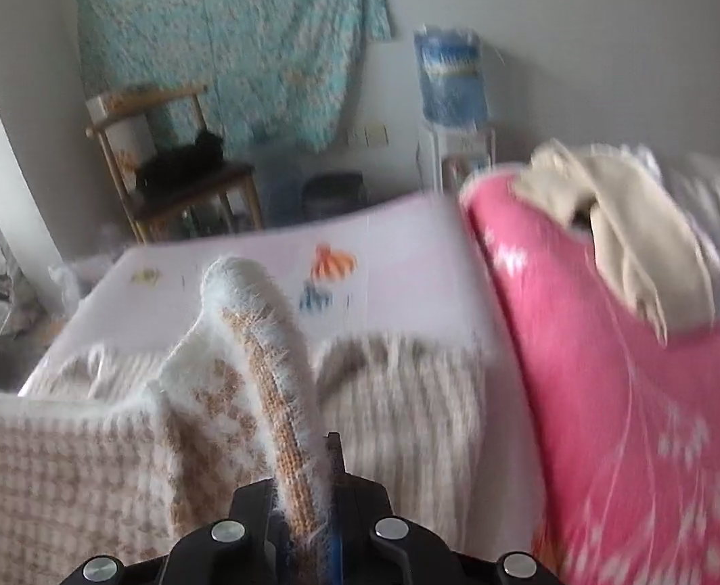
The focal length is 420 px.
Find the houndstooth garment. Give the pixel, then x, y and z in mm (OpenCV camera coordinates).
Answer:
[40, 464], at (-116, 60, 109)

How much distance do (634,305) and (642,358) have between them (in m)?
0.07

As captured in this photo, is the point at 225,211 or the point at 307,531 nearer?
the point at 307,531

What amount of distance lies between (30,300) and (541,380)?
6.535 ft

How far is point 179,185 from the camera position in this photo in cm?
119.4

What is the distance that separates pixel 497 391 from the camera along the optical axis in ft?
1.02

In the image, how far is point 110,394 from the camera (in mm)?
321

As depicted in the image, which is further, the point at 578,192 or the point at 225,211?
the point at 225,211

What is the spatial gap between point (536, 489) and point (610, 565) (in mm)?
79

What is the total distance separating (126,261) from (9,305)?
4.968ft

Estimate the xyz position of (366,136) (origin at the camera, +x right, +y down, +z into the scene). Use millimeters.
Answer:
(43, -696, 1770)

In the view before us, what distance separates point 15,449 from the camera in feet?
0.36

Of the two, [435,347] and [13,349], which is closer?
[435,347]

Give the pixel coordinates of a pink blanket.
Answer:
(683,443)

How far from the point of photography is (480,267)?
1.493 feet

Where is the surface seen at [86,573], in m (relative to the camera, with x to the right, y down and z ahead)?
(-0.047, 0.048, 0.048)

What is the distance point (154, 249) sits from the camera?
25.82 inches

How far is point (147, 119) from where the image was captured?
1.58 metres

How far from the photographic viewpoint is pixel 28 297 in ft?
4.76
